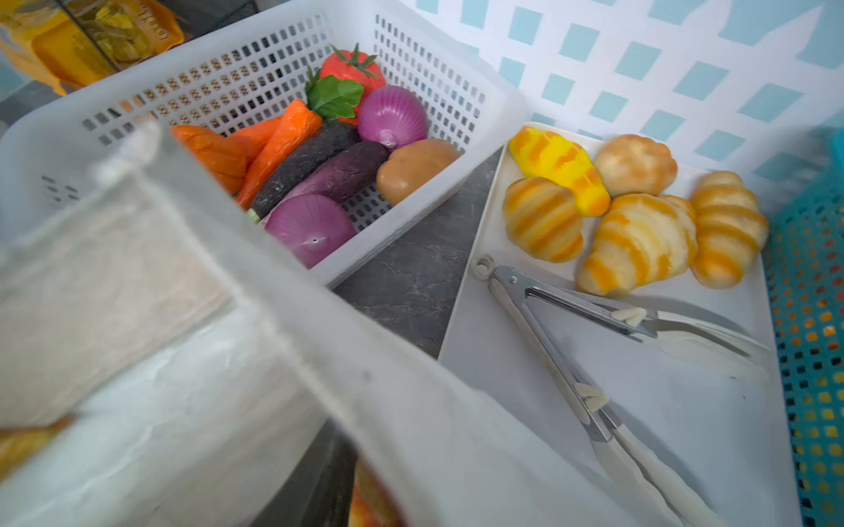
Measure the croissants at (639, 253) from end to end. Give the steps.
Real span: about 9.0 cm
Endpoints: (624, 294), (661, 198)
Apparent span = sqrt((661 - 624)^2 + (294 - 198)^2) = 103 px
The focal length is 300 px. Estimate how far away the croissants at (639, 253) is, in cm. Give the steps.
Depth = focal length * real span / apparent span = 300 * 9.0 / 103 = 26.2 cm
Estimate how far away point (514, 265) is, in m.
0.292
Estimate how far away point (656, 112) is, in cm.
32.7
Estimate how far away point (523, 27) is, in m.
0.327
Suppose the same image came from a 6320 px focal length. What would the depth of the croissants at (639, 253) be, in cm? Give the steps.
Depth = focal length * real span / apparent span = 6320 * 9.0 / 103 = 552.2 cm
